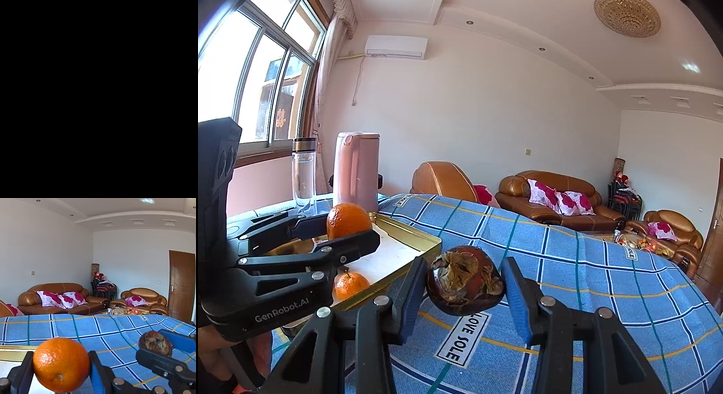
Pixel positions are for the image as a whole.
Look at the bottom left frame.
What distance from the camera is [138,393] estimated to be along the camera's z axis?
0.069m

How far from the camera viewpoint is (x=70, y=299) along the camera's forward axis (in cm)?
288.6

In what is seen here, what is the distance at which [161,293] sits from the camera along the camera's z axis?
4.048 m

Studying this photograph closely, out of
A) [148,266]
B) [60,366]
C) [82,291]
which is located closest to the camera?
[60,366]

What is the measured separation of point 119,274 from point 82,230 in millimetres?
1867

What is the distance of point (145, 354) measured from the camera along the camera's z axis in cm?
12.2

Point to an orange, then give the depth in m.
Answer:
(61, 364), 0.085 m

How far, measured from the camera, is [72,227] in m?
3.843

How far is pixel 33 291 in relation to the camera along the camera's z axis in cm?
258.3

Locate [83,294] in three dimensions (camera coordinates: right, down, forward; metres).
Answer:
(-0.385, -0.033, 3.785)

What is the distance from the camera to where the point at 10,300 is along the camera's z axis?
7.606ft

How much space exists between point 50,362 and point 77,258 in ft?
13.918

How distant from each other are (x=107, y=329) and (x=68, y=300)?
7.779ft

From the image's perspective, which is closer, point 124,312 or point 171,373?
point 171,373

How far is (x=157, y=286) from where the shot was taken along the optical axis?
4.081 m

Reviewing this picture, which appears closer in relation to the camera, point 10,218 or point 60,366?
point 60,366

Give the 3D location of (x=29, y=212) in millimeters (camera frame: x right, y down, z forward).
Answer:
(-1353, -1976, 2512)

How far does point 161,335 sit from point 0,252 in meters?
2.774
